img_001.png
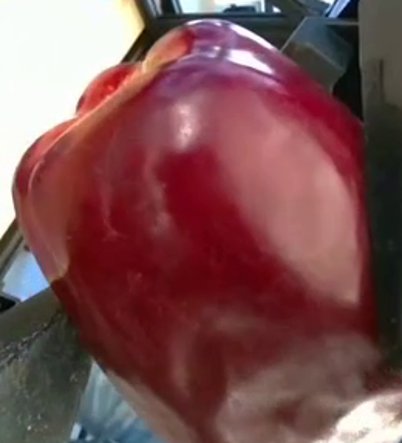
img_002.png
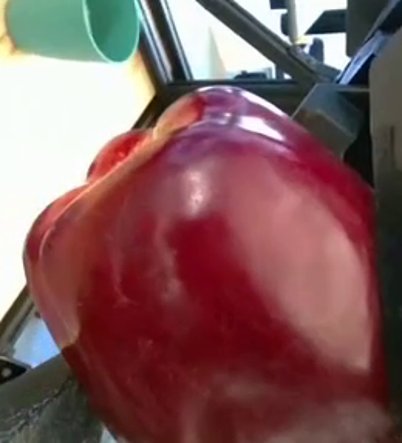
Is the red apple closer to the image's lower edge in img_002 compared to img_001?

yes

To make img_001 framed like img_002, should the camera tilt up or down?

up

